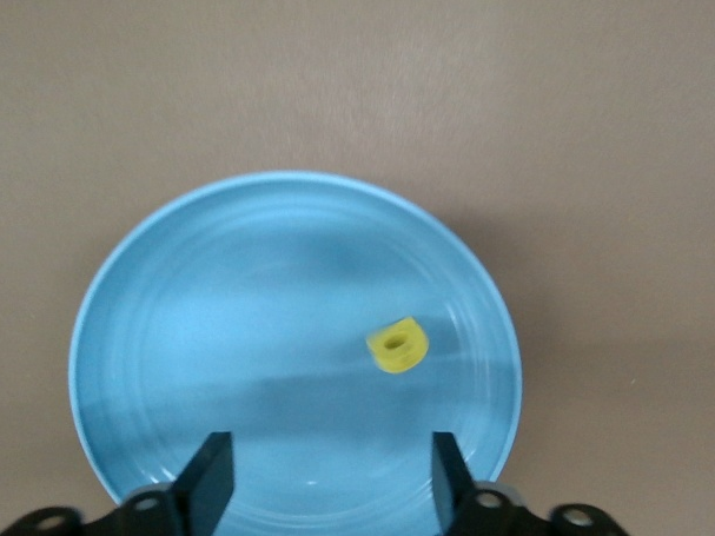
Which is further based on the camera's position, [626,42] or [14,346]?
[14,346]

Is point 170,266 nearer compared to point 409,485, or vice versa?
point 170,266

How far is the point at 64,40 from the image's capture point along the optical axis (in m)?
0.191

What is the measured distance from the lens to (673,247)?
21.3 centimetres

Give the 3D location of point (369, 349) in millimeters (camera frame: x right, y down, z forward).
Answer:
(6, 39, 216)

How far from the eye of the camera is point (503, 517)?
0.337 ft

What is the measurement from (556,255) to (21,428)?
0.276 metres

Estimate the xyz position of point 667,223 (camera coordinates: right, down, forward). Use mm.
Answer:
(145, -21, 211)

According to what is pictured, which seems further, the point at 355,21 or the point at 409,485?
the point at 409,485

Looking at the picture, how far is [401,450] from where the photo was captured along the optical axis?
22.5 centimetres

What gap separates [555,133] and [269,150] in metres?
0.127

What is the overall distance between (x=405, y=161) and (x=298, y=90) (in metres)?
0.055

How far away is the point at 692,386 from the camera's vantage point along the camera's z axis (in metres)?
0.228

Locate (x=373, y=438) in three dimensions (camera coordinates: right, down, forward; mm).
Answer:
(8, 85, 224)

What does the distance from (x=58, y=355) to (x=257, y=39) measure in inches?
6.84

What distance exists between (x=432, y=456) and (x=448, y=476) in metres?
0.021

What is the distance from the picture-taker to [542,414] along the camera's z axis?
0.753 ft

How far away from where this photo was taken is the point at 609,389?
0.227 m

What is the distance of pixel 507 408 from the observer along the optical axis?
203 millimetres

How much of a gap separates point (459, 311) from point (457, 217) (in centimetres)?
4.3

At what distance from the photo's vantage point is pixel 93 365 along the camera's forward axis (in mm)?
199
